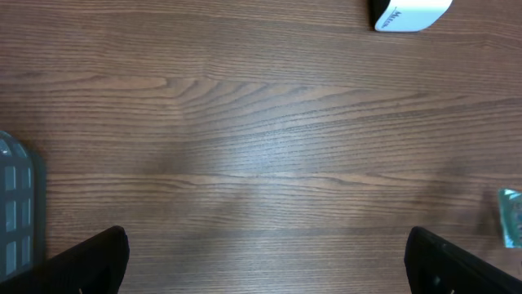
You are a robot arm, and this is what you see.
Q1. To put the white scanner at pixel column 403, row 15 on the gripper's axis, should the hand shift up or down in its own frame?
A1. Shift up.

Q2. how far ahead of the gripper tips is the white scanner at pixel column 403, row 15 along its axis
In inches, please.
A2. That'd be 12.9 inches.

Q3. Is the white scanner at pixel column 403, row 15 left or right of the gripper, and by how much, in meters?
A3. Probably 0.190 meters to the right.

